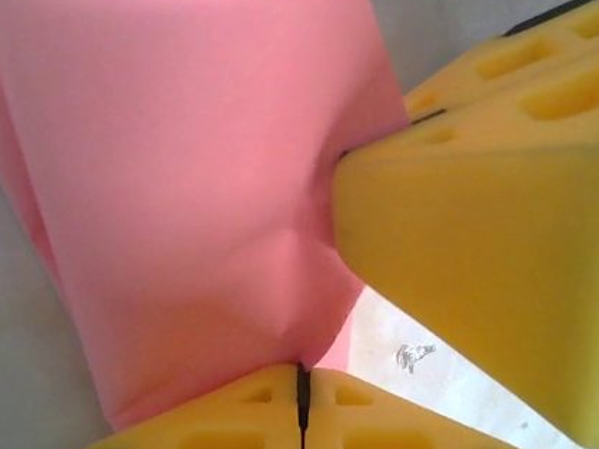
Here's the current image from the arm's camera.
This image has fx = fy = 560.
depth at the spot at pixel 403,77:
4.1 in
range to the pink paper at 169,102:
2.9 in
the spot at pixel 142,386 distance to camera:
3.2 in
